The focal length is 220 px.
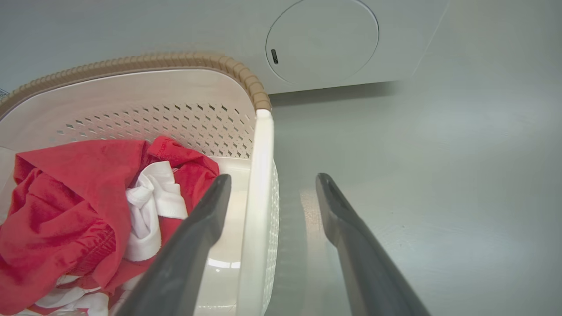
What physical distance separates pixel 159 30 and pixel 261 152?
0.188 metres

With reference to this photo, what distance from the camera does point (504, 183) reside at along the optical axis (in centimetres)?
20.9

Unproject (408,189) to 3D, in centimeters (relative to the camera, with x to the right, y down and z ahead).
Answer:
(13.4, 1.5, 22.7)

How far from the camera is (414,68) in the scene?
25.3 cm

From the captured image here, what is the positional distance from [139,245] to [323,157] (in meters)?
0.210

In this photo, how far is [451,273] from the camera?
194mm

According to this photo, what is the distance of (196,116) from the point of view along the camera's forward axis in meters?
0.220

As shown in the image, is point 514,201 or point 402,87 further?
point 402,87

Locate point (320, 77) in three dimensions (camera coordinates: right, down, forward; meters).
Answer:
(0.049, -0.120, 0.264)

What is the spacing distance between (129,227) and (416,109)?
331 mm

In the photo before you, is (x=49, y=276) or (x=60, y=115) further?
(x=60, y=115)

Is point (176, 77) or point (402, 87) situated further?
point (402, 87)

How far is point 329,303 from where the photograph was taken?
0.675ft

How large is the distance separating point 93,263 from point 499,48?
1.681 ft

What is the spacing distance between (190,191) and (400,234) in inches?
8.83

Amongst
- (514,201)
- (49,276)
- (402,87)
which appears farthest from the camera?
(402,87)

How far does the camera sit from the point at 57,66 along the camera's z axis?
239 millimetres

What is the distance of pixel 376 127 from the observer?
259mm

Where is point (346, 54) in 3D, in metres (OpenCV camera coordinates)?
(0.071, -0.132, 0.233)

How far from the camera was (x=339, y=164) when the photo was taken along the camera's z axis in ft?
0.828

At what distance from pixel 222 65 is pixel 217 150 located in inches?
4.54

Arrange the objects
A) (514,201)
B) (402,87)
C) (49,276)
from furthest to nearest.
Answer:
1. (402,87)
2. (514,201)
3. (49,276)

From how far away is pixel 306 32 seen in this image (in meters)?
0.209
